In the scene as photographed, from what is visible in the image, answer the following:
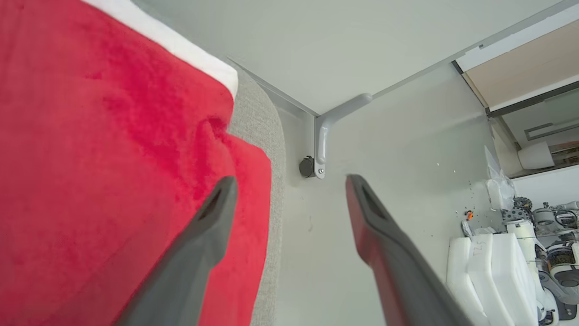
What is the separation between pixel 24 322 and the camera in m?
0.101

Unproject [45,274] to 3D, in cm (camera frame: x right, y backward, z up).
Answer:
(-10.5, -11.0, -4.8)

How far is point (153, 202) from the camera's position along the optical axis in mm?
156

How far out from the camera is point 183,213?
16.3 cm

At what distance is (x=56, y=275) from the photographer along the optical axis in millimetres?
113

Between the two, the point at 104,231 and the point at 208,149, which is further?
the point at 208,149

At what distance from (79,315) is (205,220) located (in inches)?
3.51

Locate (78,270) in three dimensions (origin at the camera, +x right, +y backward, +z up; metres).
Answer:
(-0.097, -0.120, -0.049)

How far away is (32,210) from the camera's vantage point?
112mm

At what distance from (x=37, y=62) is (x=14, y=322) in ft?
0.397

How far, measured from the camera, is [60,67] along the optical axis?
0.458ft

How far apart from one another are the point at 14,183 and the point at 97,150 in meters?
0.038

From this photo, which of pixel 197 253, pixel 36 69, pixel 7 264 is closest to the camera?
pixel 197 253

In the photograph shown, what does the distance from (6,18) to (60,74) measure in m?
0.035

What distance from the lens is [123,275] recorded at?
13.4 cm

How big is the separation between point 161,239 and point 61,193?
2.15 inches

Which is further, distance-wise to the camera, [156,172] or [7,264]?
[156,172]

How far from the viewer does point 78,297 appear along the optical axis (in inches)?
4.62

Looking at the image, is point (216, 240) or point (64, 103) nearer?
point (216, 240)

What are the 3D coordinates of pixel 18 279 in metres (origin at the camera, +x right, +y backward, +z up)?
(-0.111, -0.103, -0.048)

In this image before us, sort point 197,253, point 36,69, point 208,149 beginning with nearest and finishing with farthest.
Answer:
point 197,253, point 36,69, point 208,149

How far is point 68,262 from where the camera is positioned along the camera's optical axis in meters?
0.118

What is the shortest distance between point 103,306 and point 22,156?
0.255 feet
